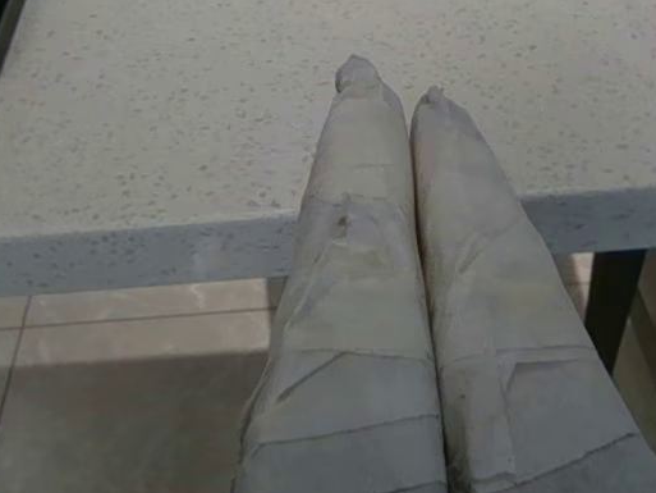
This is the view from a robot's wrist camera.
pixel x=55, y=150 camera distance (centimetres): 35.7
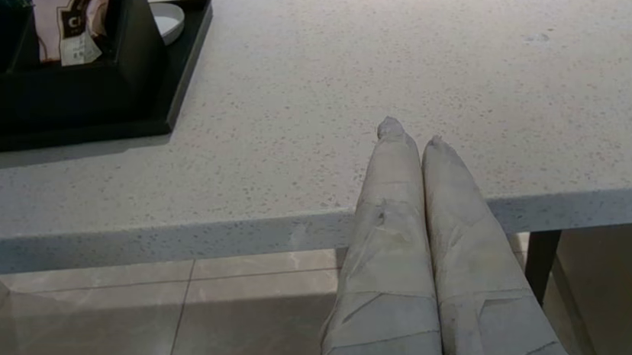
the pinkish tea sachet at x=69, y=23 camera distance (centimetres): 42.9
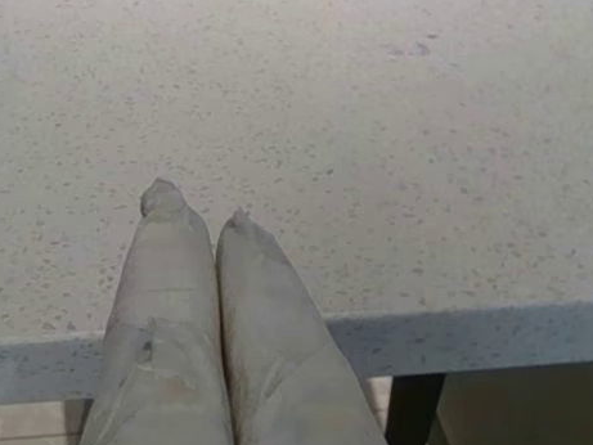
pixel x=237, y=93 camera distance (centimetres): 45.8
